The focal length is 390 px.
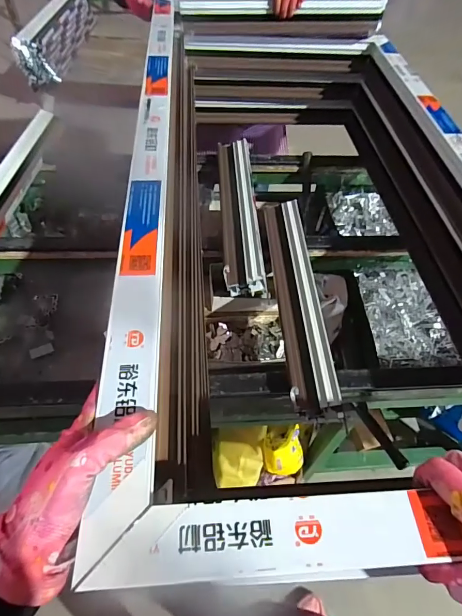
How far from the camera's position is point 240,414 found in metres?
0.76

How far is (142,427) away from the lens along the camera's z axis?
273 millimetres

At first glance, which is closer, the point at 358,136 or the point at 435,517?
the point at 435,517

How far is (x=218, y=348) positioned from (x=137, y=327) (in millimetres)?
510

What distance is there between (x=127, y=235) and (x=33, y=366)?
60.4 cm

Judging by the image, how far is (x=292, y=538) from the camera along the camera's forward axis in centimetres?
25.0

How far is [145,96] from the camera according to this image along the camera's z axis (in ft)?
1.97

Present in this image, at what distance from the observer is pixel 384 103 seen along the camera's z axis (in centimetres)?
97.9

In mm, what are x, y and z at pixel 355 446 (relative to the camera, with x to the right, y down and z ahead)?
(407, 451, 1266)

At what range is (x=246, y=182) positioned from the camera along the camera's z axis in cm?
93.5

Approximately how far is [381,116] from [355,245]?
0.33 meters

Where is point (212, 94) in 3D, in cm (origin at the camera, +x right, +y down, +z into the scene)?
(-5.4, -62.3, 113.1)

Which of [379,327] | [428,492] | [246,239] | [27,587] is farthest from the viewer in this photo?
[379,327]

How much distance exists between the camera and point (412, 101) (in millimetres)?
858

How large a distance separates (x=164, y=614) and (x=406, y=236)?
118.3 cm

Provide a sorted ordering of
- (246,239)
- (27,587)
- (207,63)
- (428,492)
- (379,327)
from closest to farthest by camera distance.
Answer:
(27,587) → (428,492) → (246,239) → (379,327) → (207,63)

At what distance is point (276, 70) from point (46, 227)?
0.78 metres

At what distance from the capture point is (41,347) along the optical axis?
2.811 ft

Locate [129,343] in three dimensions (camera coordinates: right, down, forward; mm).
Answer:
(-87, 31, 331)

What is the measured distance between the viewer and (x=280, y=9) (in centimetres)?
94.0

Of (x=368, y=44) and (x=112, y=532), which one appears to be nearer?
(x=112, y=532)

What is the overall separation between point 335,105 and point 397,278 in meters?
0.55

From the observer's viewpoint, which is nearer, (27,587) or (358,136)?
(27,587)
